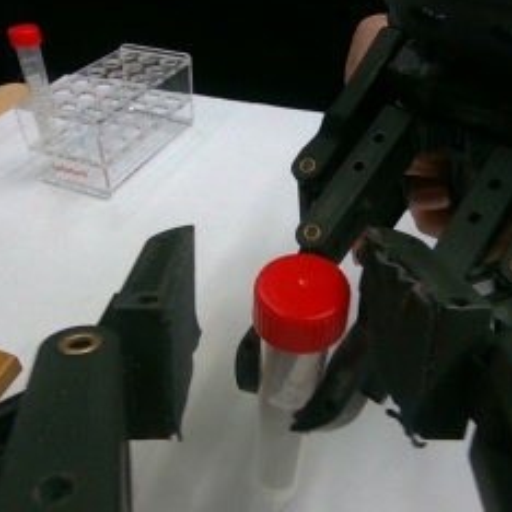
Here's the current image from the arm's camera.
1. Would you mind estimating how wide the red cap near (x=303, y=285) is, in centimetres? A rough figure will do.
~2 cm
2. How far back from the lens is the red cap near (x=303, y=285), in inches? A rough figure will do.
~4 in
